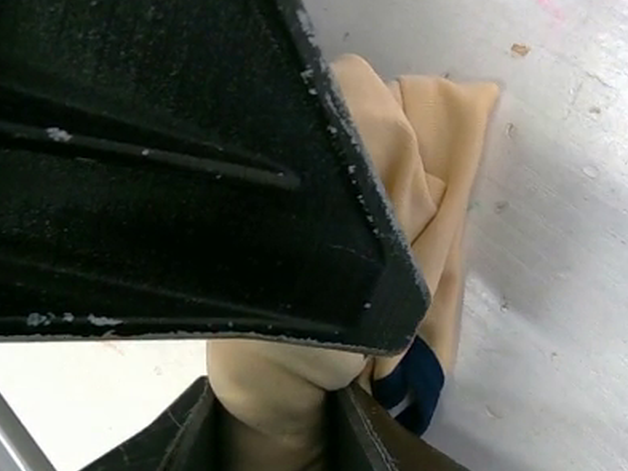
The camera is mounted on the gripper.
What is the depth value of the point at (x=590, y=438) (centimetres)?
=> It's 12.5cm away.
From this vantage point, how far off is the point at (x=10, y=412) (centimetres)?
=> I'd estimate 21.9cm.
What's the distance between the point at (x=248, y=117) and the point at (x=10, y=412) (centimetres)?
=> Approximately 19.3cm.
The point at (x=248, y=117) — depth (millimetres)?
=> Depth: 76mm.
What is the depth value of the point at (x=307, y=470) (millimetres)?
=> I'd say 122mm.
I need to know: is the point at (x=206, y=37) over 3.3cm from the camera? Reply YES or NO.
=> YES
